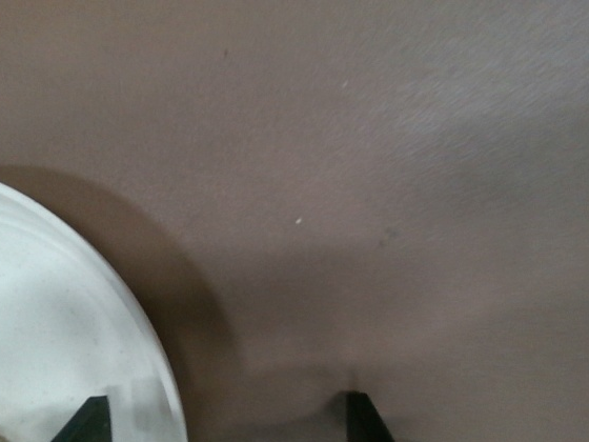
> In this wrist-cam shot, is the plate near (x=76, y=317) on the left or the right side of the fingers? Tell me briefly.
Easy: left.
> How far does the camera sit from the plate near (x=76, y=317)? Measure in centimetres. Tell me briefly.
Around 15.4 cm.
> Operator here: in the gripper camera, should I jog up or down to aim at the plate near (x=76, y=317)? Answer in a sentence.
Move the hand up.
